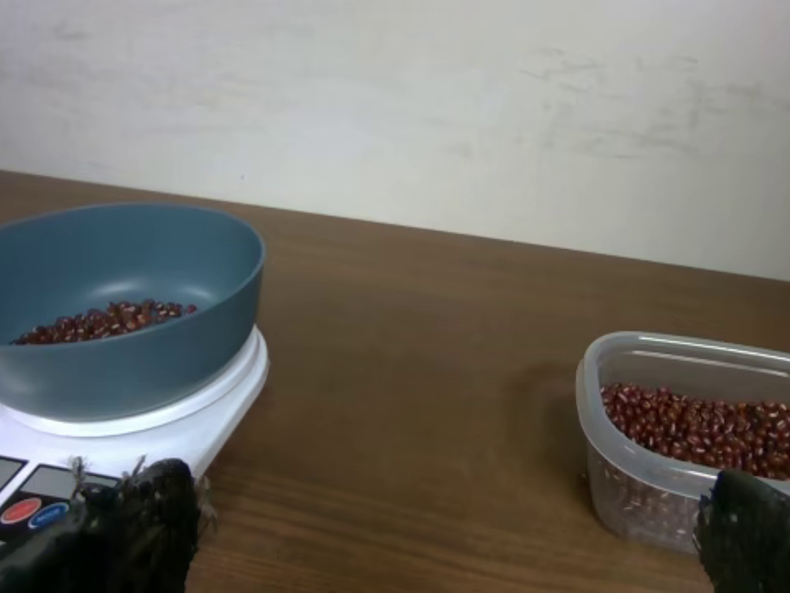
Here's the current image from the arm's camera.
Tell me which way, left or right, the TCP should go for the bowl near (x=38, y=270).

Looks like left.

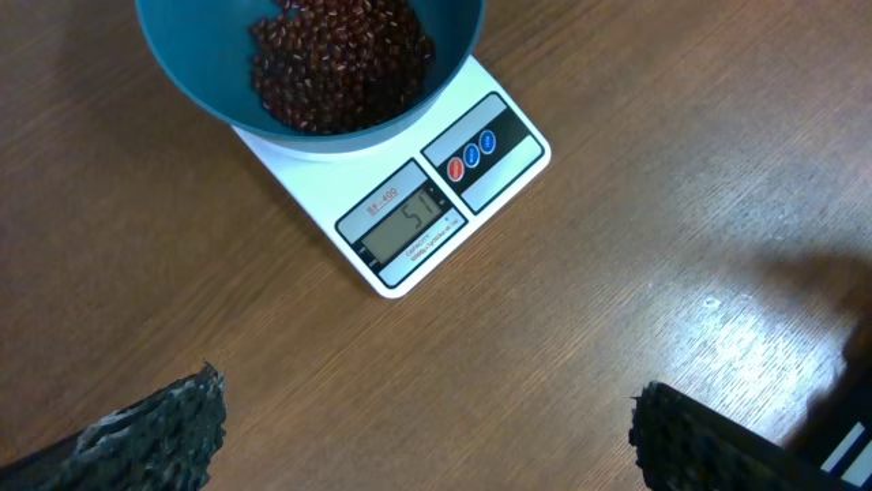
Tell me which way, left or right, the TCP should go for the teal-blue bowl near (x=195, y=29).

Looks like left.

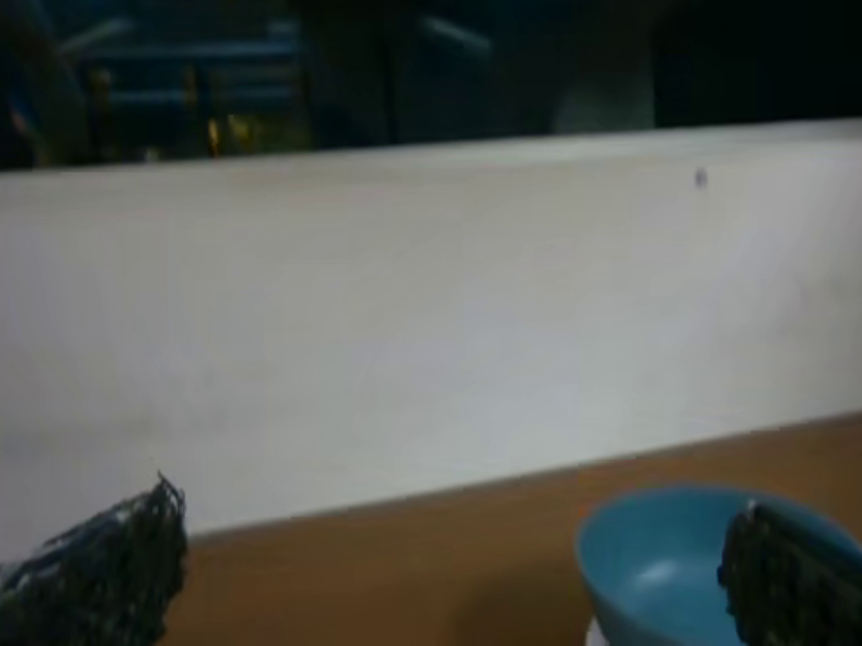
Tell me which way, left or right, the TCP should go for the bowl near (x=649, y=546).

Looks like right.

